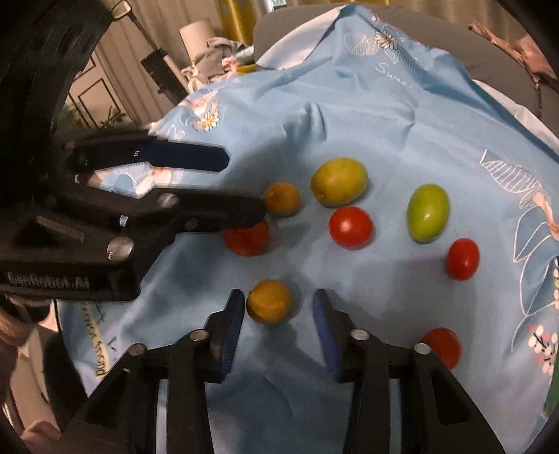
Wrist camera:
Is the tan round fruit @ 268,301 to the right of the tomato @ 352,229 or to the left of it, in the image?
left
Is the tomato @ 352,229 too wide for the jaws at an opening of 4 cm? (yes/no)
no
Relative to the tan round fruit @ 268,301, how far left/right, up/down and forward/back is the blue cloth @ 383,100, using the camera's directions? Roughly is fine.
13 cm right, 20 cm up, 9 cm forward
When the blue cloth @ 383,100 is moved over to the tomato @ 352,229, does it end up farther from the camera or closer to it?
closer
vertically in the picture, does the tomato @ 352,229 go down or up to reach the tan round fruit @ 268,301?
down
